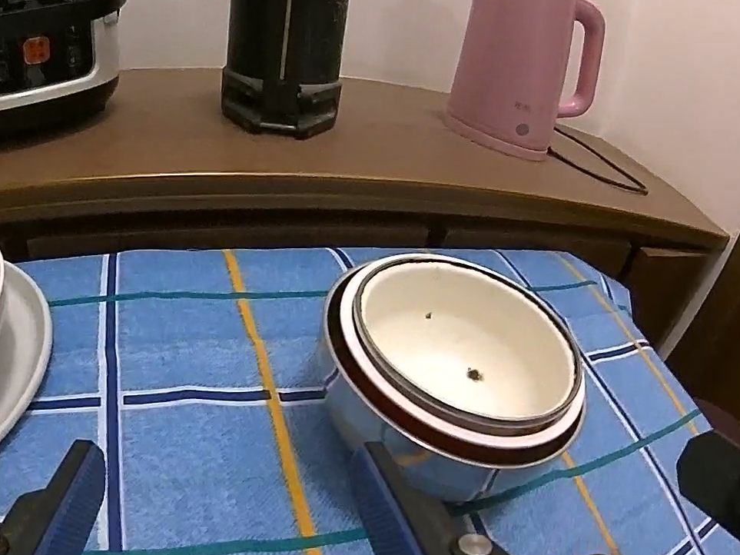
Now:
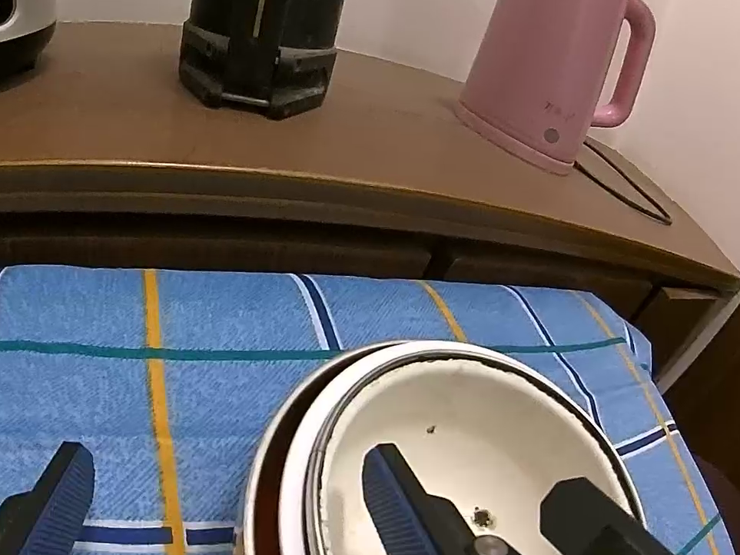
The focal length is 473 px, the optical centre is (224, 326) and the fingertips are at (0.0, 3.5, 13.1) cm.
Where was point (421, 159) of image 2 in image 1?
[414, 159]
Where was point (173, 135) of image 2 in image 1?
[232, 154]
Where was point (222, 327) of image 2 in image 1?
[285, 278]
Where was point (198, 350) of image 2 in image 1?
[271, 292]
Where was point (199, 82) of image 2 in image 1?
[242, 115]
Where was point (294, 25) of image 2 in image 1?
[310, 67]
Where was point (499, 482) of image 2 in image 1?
[485, 350]
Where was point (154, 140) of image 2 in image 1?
[220, 157]
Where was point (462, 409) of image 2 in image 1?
[448, 299]
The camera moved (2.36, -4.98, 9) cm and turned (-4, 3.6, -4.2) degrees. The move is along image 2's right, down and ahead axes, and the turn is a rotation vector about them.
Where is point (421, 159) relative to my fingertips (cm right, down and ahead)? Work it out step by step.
Match in image 1: (414, 159)
Lens distortion: too large to triangulate
Depth by eye ≈ 28.7 cm
Right of the camera ≈ 13.4 cm
Down from the camera ≈ -11.4 cm
Offset = (right, down, depth) − fingertips = (13.4, -11.4, 28.7) − (0.0, 3.5, 13.1) = (13.4, -14.9, 15.6) cm
If I closed now, would that point be between the fingertips? no
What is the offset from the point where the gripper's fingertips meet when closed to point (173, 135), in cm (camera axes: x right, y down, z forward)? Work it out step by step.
Match in image 1: (232, 154)
Lens distortion: too large to triangulate
Depth by eye ≈ 24.6 cm
Right of the camera ≈ -2.8 cm
Down from the camera ≈ -10.6 cm
Offset = (right, down, depth) − fingertips = (-2.8, -10.6, 24.6) − (0.0, 3.5, 13.1) = (-2.8, -14.1, 11.5) cm
If I closed now, would that point be between the fingertips? no
